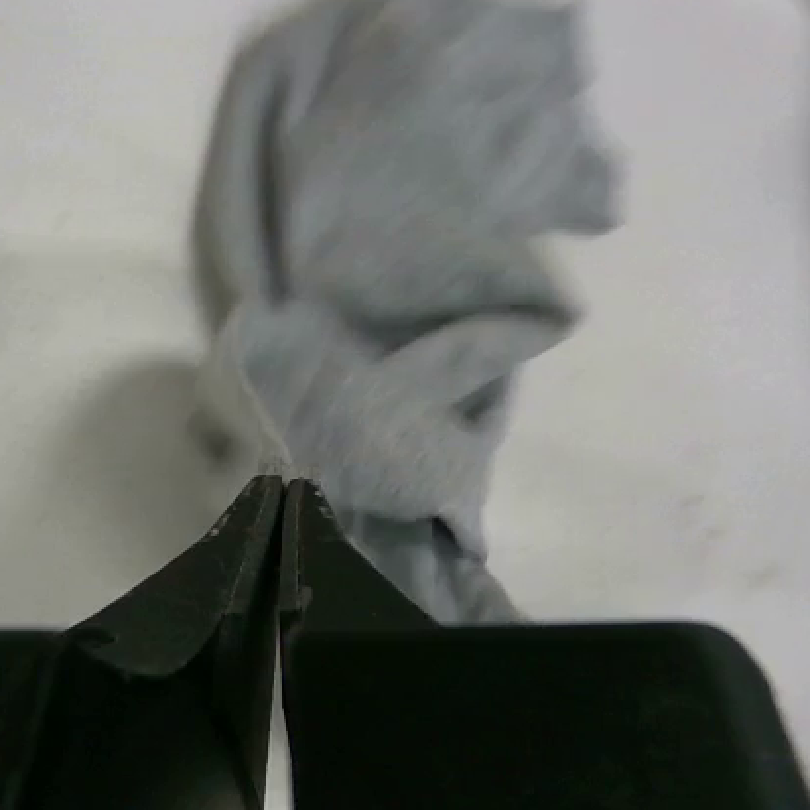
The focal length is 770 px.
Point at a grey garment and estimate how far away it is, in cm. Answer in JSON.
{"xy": [403, 138], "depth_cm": 33.8}
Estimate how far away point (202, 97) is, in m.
0.315
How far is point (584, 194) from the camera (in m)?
0.418
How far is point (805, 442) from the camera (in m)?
0.530
